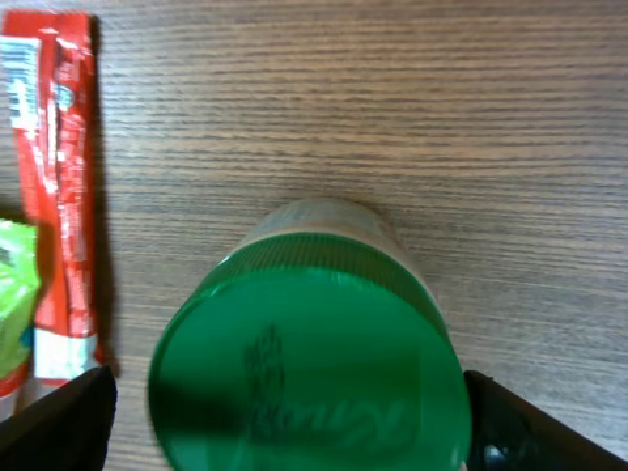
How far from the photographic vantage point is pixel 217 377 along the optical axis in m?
0.082

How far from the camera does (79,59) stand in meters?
0.150

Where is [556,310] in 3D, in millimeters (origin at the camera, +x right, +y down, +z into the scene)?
(89, 28, 162)

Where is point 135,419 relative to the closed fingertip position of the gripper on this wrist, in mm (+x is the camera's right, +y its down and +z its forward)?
(-76, 51, 96)

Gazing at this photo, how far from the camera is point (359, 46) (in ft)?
0.480

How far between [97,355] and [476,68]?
0.186 metres

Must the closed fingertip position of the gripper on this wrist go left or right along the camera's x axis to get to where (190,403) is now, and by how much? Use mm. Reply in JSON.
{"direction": "left", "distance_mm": 18}

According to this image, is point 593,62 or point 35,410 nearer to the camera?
point 35,410

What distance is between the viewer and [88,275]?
0.165m

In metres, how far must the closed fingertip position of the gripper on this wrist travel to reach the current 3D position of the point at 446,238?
0.091

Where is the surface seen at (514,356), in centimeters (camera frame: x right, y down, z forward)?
(7.7, 4.6, 16.8)

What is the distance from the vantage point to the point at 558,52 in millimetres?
142

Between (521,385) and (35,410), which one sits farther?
(521,385)

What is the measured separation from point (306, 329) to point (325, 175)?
0.088 meters

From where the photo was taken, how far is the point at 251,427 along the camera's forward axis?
0.083 meters

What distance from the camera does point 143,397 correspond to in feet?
0.614

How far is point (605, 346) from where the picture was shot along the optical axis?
6.44 inches

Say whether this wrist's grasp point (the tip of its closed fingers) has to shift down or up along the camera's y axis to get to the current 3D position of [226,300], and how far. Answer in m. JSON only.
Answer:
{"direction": "up", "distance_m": 0.022}

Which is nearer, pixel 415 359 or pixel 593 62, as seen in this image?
pixel 415 359

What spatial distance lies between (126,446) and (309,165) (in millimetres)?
158

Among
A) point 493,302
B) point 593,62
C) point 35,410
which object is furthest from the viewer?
point 493,302

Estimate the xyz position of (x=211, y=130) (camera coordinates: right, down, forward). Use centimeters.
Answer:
(-3.9, -3.9, 15.7)

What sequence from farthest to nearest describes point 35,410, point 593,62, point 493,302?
point 493,302 > point 593,62 > point 35,410

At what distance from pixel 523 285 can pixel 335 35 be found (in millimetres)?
112

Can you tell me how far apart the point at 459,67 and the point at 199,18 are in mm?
92

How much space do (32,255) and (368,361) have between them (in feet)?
0.463

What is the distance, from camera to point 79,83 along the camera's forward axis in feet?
0.495
